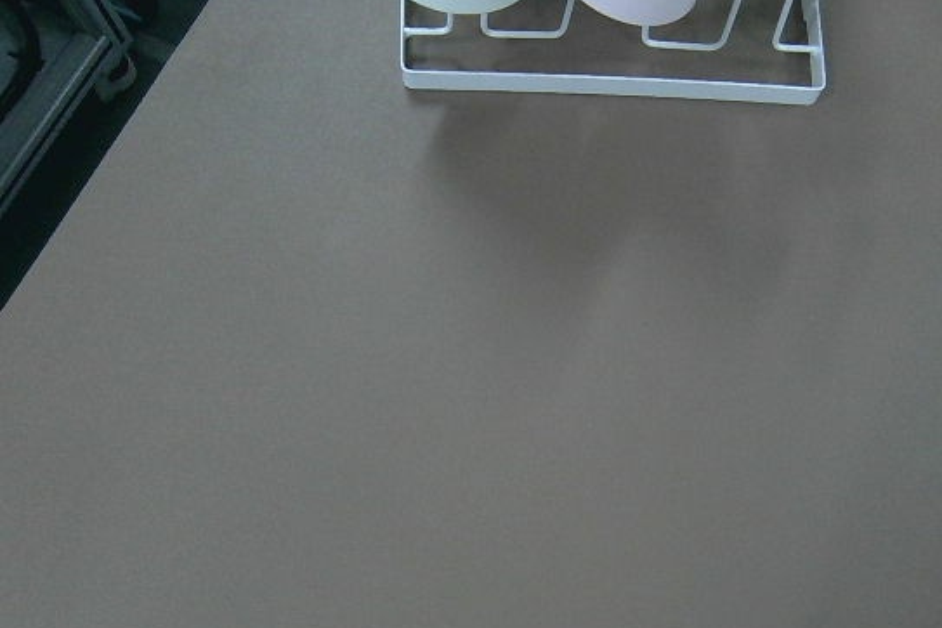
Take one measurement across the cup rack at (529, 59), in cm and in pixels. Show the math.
True span ~ 23.0 cm
Edge pixels: (401, 45), (823, 45)
Span in pixels = 823 - 401 = 422 px
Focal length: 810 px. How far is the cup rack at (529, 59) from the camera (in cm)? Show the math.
Distance from the camera = focal length * true span / span in pixels = 810 * 23.0 / 422 = 44.1 cm
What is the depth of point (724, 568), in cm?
38.4
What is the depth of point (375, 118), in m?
0.421
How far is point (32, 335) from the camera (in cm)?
37.9
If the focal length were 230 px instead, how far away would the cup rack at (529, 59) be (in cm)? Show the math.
Distance from the camera = focal length * true span / span in pixels = 230 * 23.0 / 422 = 12.5 cm
